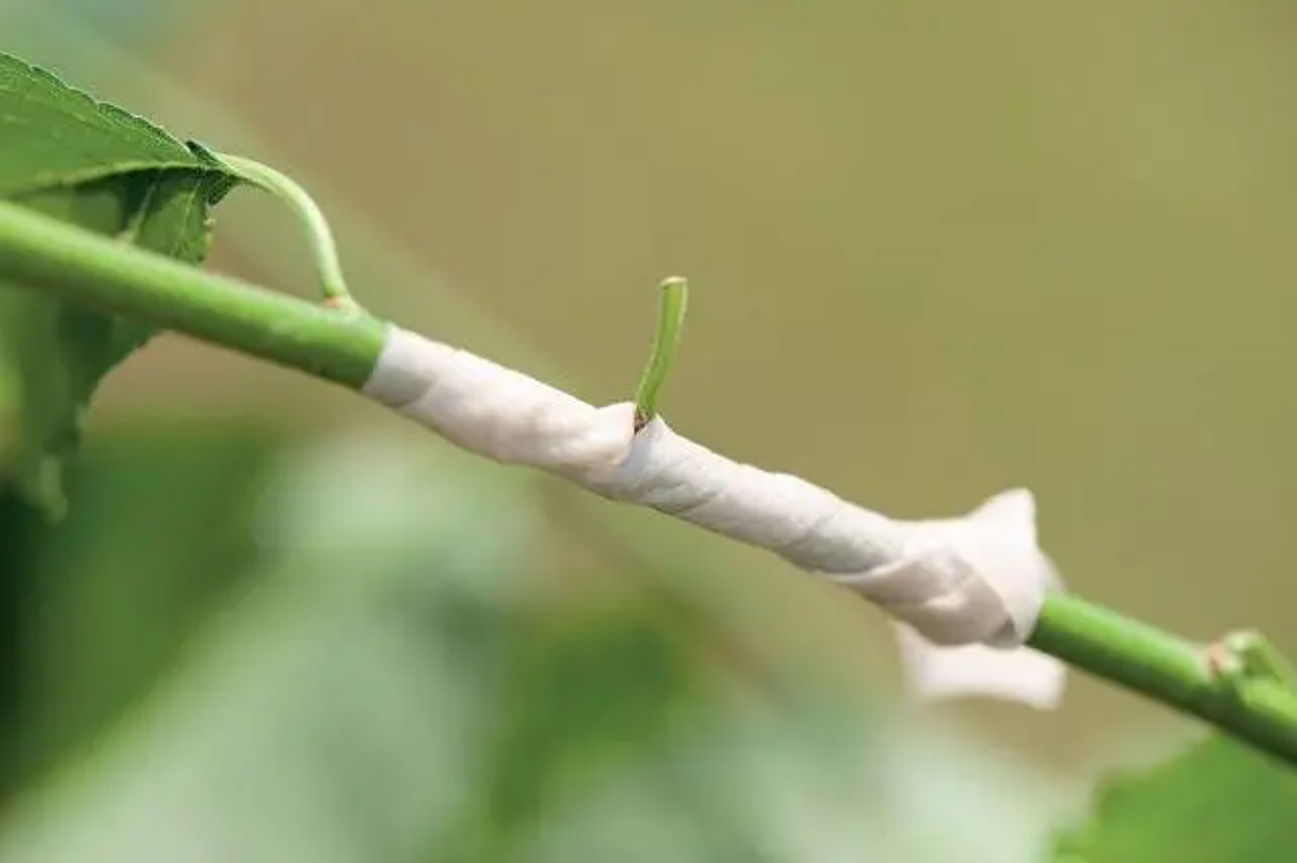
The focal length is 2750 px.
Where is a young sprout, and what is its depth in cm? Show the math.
Pixel: (661, 347)
Endpoints: (637, 430), (679, 276)
Span in pixels = √((679 - 637)² + (430 - 276)²) = 160 px
Actual span ≈ 1.3 cm
Depth = focal length × actual span / span in pixels = 2750 × 1.3 / 160 = 22.3 cm
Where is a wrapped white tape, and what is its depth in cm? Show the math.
Pixel: (765, 509)
Endpoints: (382, 357), (1062, 673)
Span in pixels = √((1062 - 382)² + (673 - 357)²) = 750 px
Actual span ≈ 6.5 cm
Depth = focal length × actual span / span in pixels = 2750 × 6.5 / 750 = 23.8 cm
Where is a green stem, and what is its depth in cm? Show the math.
Pixel: (309, 223)
Endpoints: (223, 152), (359, 308)
Span in pixels = √((359 - 223)² + (308 - 152)²) = 207 px
Actual span ≈ 1.8 cm
Depth = focal length × actual span / span in pixels = 2750 × 1.8 / 207 = 23.9 cm
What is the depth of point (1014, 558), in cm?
25.3
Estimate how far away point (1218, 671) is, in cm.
25.8
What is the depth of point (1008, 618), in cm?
25.0
